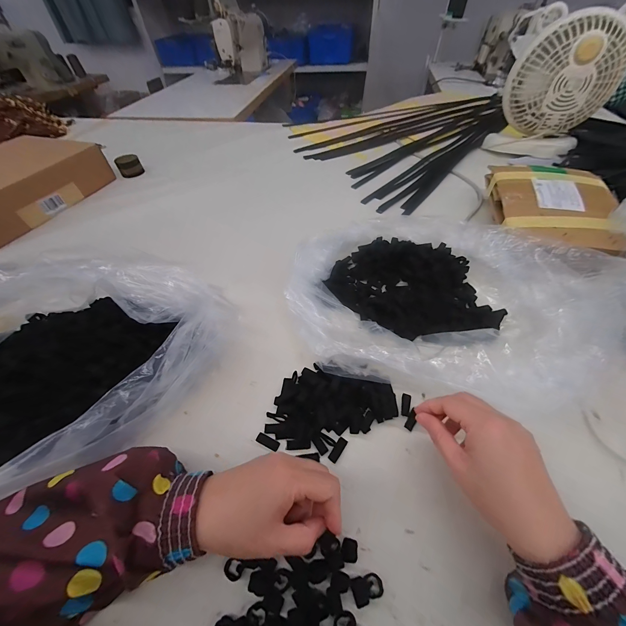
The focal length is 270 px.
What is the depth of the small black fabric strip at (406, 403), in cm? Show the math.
Endpoints: (406, 393), (405, 416)
Real size ≈ 2.7 cm
Size in the image = √((406 − 405)² + (416 − 393)²) = 23 px
Distance = focal length × real size ÷ size in the image = 270 × 2.7 ÷ 23 = 31.7 cm
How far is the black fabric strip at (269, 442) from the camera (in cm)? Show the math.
Endpoints: (257, 436), (278, 448)
Real size ≈ 2.7 cm
Size in the image = √((278 − 257)² + (448 − 436)²) = 24 px
Distance = focal length × real size ÷ size in the image = 270 × 2.7 ÷ 24 = 30.4 cm
